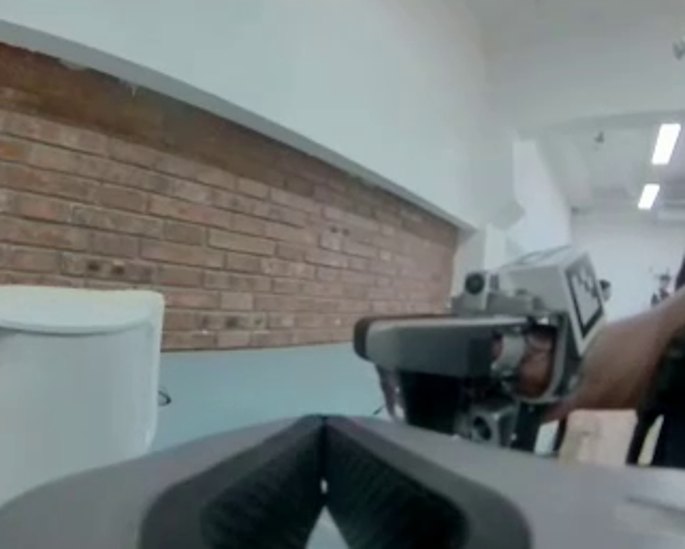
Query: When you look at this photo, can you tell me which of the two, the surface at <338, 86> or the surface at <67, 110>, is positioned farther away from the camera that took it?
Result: The surface at <338, 86> is further away.
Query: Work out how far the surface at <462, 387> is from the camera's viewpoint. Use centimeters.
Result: Roughly 20.8 cm from the viewpoint.
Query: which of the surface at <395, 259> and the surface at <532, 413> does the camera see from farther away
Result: It's the surface at <395, 259>.
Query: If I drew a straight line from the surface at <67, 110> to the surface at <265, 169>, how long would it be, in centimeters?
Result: Around 59.7 cm, point to point.
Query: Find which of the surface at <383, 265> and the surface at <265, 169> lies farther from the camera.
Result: The farther one is the surface at <383, 265>.
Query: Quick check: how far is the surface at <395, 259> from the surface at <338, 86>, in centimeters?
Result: Straight line: 85.3 cm.
